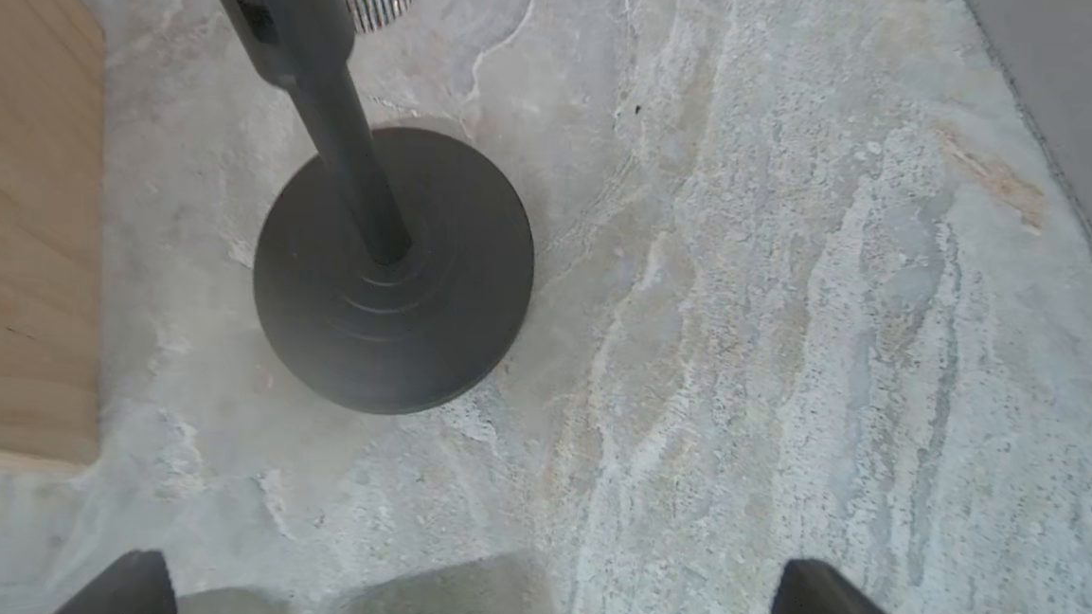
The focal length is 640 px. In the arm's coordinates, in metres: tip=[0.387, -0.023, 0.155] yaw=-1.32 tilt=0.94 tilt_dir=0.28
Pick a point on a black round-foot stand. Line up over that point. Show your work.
Black round-foot stand: pixel (392, 334)
Going straight down, the gripper lands at: (491, 577)
Error right in the image: about -0.036 m
Error up in the image: about 0.075 m
Image right, in the arm's axes = (cos(yaw), sin(yaw)) = (cos(-1.32), sin(-1.32)) = (0.248, -0.969)
Image up, in the arm's axes = (-sin(yaw), cos(yaw)) = (0.969, 0.248)
Move = error right * image right + error up * image up = -0.036 * (0.248, -0.969) + 0.075 * (0.969, 0.248) = (0.064, 0.053) m
Target = tip + move = (0.387, -0.023) + (0.064, 0.053) = (0.451, 0.030) m
Distance to move = sqrt(0.064^2 + 0.053^2) = 0.083 m
Lined up already (within 0.02 m)? 0.083 >= 0.02, so no
